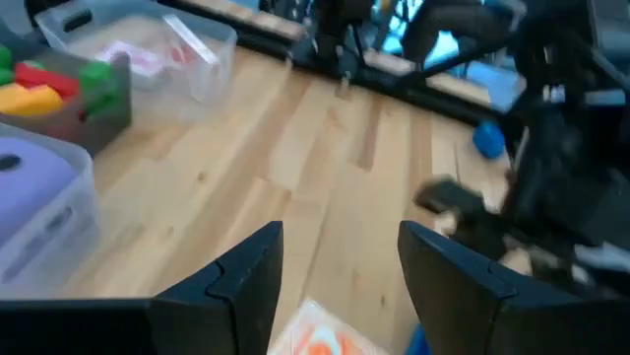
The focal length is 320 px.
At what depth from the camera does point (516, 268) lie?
1.227ft

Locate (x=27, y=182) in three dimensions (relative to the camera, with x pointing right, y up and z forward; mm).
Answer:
(-196, -2, 213)

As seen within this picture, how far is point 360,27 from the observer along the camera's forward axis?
1.825 feet

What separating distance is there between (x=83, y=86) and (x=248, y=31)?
366 millimetres

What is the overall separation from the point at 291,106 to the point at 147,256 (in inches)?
12.07

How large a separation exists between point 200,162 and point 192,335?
1.169 feet

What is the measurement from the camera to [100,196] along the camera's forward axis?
0.314 m

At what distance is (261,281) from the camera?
0.249 feet

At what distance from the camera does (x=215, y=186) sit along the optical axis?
0.356 metres

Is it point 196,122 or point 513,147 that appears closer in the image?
point 196,122

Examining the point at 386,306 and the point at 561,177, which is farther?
the point at 386,306

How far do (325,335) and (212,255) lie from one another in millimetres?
126

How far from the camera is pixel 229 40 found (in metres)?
0.428

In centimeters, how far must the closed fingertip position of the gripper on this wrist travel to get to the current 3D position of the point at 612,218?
19.0

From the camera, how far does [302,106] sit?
505 millimetres

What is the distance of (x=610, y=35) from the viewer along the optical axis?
23.0 centimetres

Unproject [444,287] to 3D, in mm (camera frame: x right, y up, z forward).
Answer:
(31, -26, 77)

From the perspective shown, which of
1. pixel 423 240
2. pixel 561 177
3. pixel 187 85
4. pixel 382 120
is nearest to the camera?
pixel 423 240

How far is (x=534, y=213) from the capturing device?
0.230 metres

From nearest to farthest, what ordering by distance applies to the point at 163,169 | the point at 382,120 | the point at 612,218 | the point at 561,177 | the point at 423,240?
the point at 423,240
the point at 612,218
the point at 561,177
the point at 163,169
the point at 382,120

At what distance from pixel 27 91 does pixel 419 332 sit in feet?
1.377

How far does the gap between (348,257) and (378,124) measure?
0.263 meters

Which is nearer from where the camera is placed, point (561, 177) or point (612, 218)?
point (612, 218)

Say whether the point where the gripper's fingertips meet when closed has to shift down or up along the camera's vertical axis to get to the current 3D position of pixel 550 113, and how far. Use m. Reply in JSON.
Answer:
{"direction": "up", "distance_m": 0.073}

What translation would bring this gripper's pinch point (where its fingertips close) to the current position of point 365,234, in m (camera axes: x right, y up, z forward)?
(0.045, -0.041, 0.251)

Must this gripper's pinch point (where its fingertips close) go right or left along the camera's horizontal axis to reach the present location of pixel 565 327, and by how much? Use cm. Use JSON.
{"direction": "right", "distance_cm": 2.5}

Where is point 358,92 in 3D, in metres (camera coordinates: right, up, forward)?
(0.076, 0.161, 0.581)
